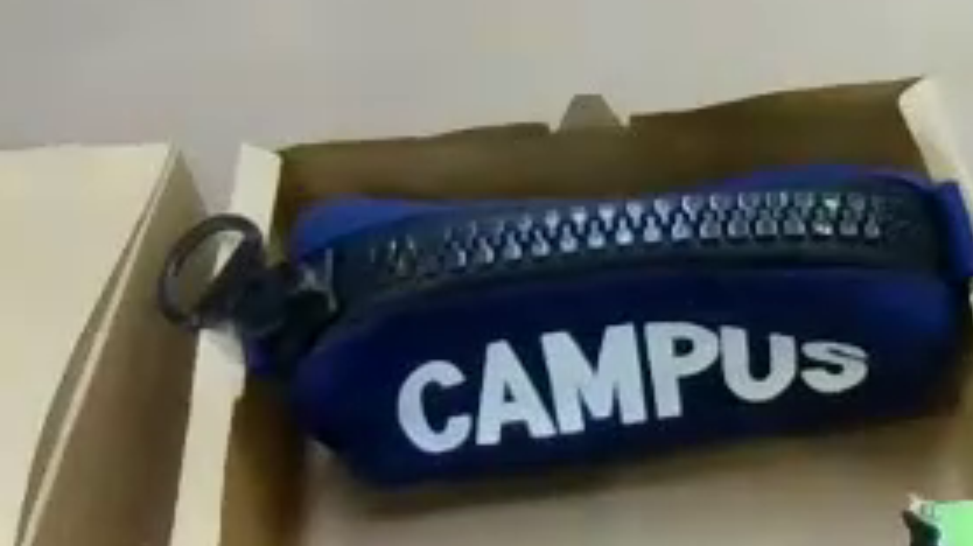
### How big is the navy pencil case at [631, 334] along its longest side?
close to 21 cm

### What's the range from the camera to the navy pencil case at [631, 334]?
37 cm from the camera.

